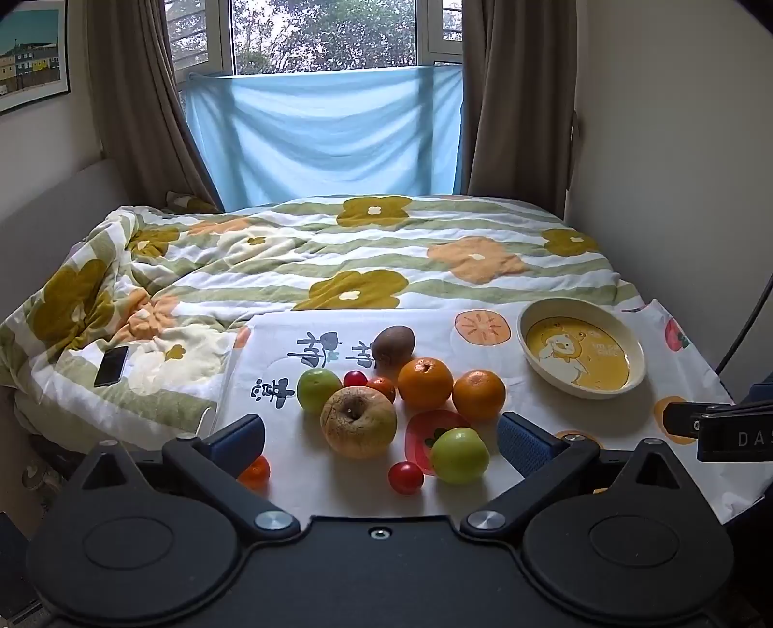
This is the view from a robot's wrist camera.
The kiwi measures 0.053 m across.
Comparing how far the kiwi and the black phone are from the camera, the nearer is the kiwi.
